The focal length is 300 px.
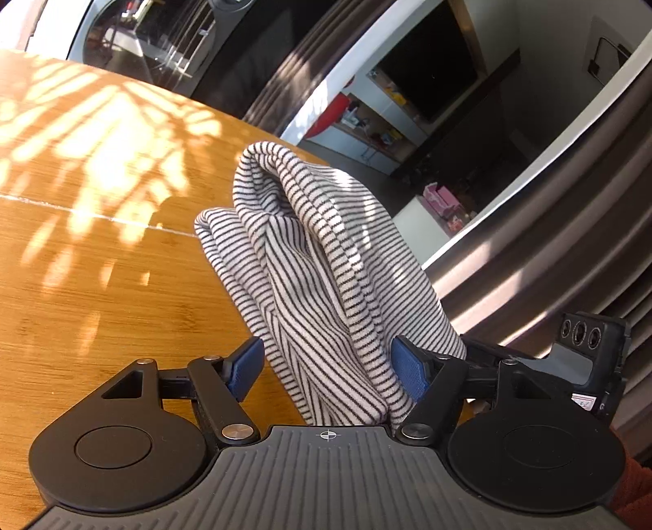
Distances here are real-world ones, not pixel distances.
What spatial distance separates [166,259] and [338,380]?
12.3cm

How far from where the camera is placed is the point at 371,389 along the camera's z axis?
0.419 feet

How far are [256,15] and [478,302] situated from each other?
4.406 feet

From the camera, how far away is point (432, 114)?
10.122 feet

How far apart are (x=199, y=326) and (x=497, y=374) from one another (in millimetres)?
146

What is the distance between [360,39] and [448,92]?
8.068 ft

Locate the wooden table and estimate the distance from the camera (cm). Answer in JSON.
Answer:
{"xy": [82, 253], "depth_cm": 12.6}

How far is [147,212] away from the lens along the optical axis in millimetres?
179

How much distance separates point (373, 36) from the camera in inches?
38.55

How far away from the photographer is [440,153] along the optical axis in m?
3.724

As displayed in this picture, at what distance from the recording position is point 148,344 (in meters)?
0.128

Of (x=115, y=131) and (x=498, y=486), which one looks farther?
(x=115, y=131)

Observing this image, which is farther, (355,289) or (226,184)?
(226,184)

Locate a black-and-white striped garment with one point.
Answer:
(322, 269)

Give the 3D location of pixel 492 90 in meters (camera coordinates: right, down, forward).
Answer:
(2.206, -2.390, 3.110)

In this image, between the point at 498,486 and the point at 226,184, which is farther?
the point at 226,184

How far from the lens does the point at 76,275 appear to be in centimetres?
11.7

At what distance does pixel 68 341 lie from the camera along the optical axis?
97mm

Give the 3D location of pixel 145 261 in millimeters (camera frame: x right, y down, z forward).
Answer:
(-106, -5, 156)
